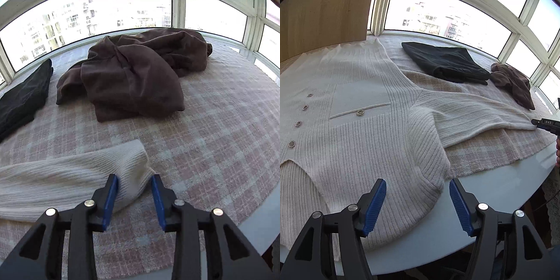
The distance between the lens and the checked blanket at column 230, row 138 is 16.6 cm.
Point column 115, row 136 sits 17.3 cm from the camera.
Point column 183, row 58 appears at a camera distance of 22.8 cm.
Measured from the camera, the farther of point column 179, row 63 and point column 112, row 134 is point column 179, row 63.
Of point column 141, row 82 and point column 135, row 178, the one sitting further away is point column 141, row 82.
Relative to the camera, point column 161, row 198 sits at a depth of 8.4 cm.
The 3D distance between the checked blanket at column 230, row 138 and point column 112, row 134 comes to 17.5 cm.
